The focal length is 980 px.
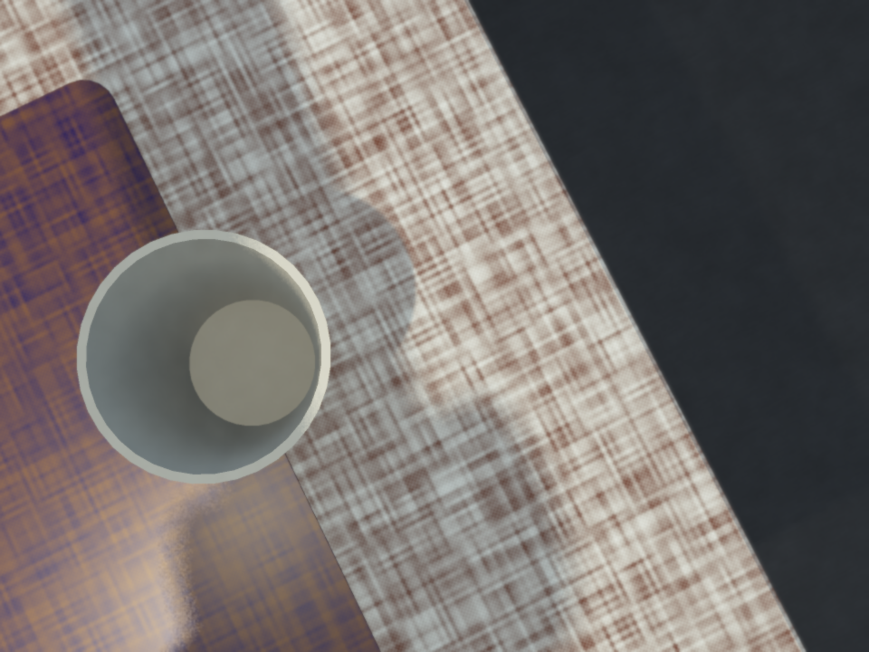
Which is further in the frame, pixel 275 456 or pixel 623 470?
pixel 623 470

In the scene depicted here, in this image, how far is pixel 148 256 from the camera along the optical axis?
31.9cm

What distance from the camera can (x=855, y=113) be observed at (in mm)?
1326

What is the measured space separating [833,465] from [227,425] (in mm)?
1102

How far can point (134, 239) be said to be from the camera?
40.6 cm

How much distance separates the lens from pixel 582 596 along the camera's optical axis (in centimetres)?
39.9

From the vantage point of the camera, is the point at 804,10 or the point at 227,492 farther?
the point at 804,10

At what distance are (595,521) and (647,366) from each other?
0.221 ft

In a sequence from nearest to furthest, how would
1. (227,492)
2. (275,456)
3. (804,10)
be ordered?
(275,456)
(227,492)
(804,10)

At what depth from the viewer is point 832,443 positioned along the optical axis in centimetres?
129.8

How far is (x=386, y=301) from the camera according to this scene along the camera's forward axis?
406 millimetres

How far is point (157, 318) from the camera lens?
35.9 cm

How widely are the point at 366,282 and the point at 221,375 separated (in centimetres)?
7.0

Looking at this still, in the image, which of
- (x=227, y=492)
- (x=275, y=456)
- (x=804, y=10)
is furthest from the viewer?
(x=804, y=10)

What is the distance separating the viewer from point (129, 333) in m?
0.344

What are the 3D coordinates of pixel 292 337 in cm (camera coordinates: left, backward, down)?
(5.8, -40.0, 0.5)

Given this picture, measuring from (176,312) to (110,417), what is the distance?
0.064 meters

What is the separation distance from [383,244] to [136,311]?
0.110 metres

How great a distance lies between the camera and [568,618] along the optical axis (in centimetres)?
39.8

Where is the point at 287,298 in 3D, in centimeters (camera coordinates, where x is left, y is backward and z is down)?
(5.6, -37.0, -1.0)

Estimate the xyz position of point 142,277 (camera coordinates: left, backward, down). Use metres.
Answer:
(0.098, -0.330, -0.016)

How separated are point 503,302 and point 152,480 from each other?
0.162 metres
